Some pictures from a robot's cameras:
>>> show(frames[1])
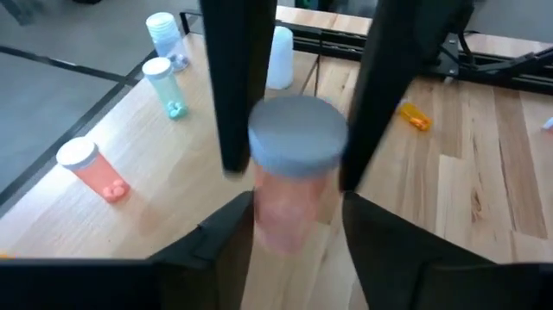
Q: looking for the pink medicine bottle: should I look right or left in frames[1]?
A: left
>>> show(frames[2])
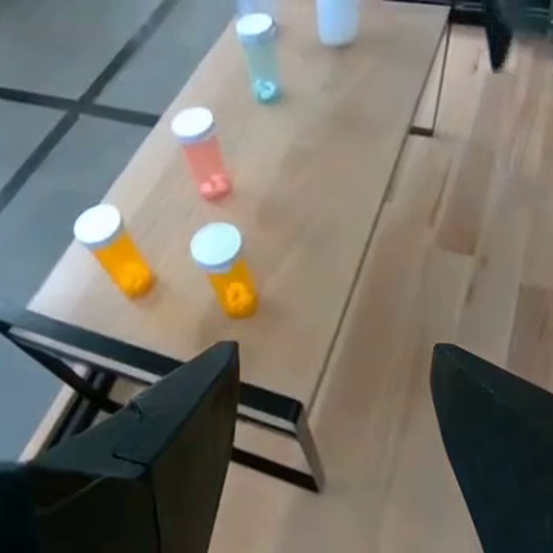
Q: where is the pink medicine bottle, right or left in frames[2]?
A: left
